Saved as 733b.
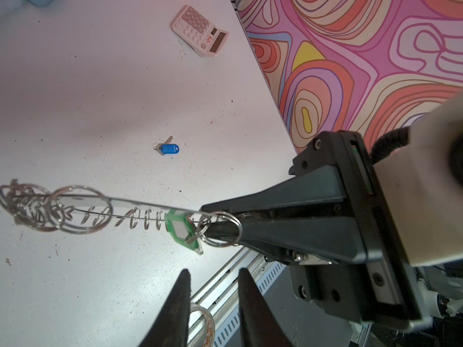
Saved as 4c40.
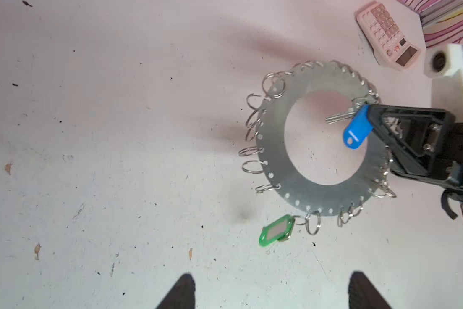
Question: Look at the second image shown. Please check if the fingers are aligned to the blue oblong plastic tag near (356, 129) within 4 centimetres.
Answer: no

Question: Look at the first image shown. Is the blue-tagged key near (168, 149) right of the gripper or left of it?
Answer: left

